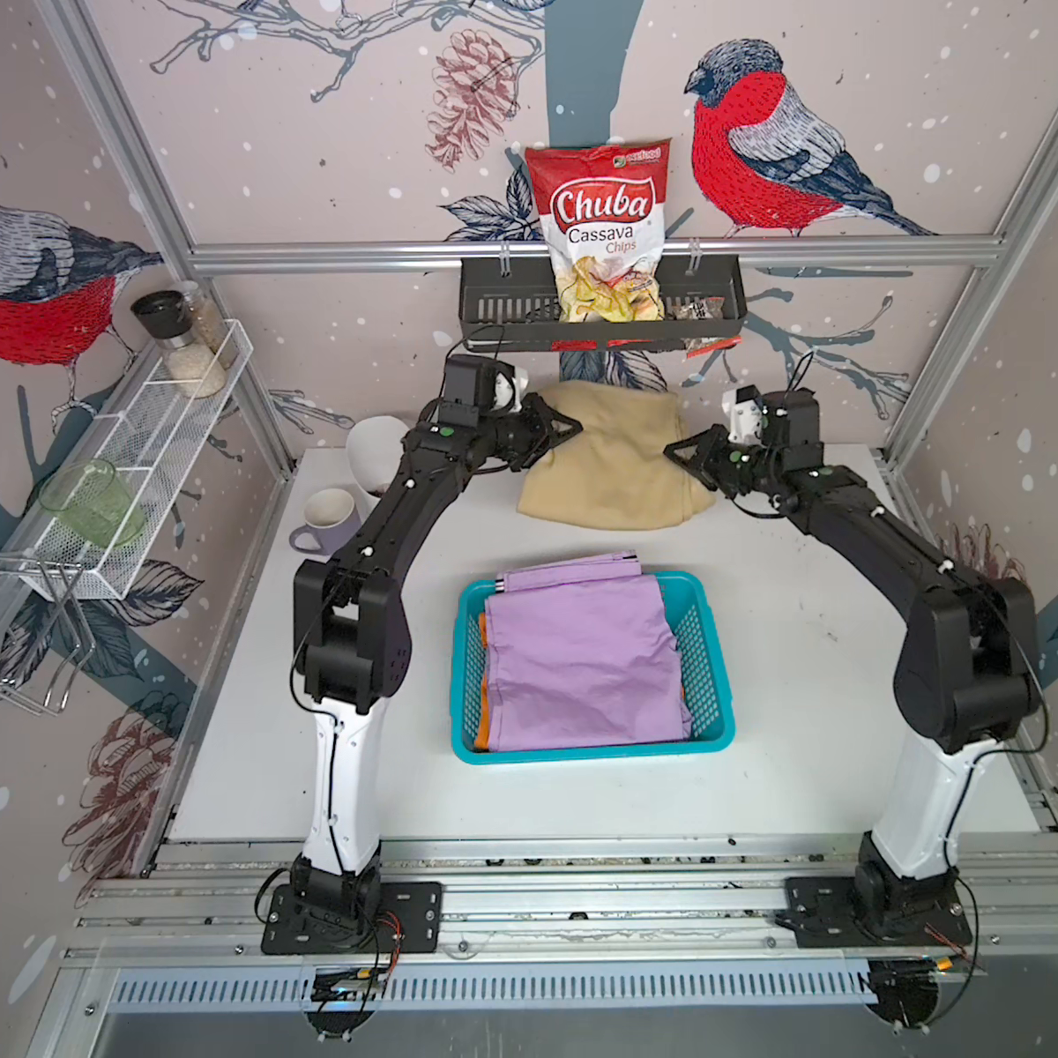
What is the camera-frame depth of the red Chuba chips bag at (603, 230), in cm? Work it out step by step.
Edge pixels: (544, 230), (662, 230)
Physical size ≈ 15.5 cm
Apparent size = 662 − 544 = 118 px
Focal length ≈ 640 px
Distance = focal length × physical size ÷ apparent size = 640 × 15.5 ÷ 118 = 84.1 cm
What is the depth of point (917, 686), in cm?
54.0
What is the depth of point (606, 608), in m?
0.89
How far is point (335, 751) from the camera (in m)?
0.61
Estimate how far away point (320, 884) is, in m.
0.65
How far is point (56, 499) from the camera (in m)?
0.69
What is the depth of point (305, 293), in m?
1.03
